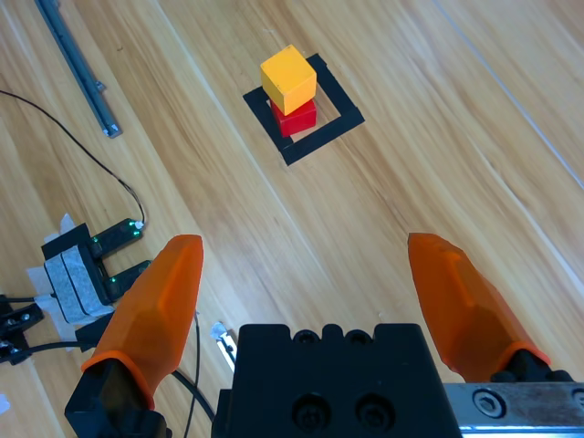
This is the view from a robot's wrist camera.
Tell me how far into the scene the red cube at (297, 119) sits, measured from the camera.
About 37.7 cm from the camera.
Let me know the depth of the surface at (208, 241).
Depth: 39.0 cm.
At what distance from the camera does the yellow cube at (289, 80) appear?
Estimated at 32.9 cm.
